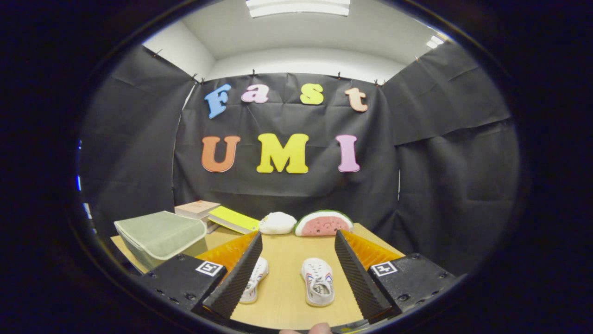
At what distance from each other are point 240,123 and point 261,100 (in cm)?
29.1

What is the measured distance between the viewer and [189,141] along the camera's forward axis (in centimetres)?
102.0

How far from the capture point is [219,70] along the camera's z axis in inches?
48.86

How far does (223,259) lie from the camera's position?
0.264 ft

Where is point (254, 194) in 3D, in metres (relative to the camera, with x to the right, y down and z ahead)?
(-0.325, 0.192, 1.006)

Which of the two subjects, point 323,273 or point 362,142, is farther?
point 362,142

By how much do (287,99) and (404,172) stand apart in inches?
46.06

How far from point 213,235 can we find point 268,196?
0.512m

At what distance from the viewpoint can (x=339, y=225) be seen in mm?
638

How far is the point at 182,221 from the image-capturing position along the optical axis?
0.353 m

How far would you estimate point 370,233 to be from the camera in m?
0.609

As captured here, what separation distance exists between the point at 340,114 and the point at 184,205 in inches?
52.54

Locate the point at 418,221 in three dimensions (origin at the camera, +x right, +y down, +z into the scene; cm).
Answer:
(84.1, 41.7, 75.3)

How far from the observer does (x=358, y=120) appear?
1.108 metres

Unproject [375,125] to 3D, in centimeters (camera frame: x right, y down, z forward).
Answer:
(63.8, -43.2, 110.2)

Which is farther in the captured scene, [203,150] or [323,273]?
[203,150]

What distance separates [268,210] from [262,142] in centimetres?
56.6

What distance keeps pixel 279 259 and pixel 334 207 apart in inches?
26.31

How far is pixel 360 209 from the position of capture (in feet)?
3.337

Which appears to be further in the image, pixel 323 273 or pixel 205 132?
pixel 205 132

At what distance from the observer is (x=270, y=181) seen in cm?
102.7
